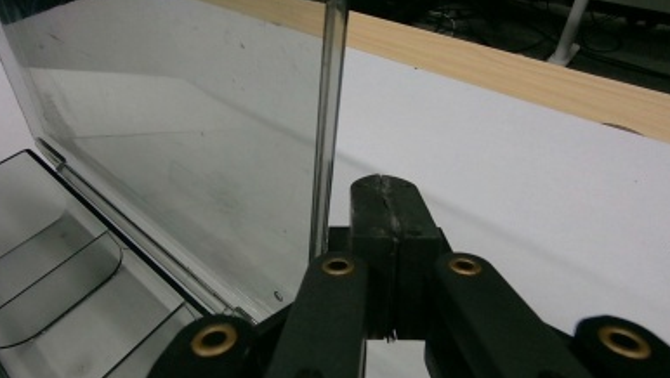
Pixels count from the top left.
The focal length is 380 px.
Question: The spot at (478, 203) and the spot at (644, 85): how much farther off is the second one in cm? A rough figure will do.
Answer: Roughly 105 centimeters farther from the camera.

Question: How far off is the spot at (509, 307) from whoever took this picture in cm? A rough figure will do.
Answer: The depth is 6 centimeters.

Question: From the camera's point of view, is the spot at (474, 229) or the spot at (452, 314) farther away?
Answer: The spot at (474, 229) is the farther one.

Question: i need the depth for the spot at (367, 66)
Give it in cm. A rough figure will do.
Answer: It's roughly 30 centimeters from the lens.

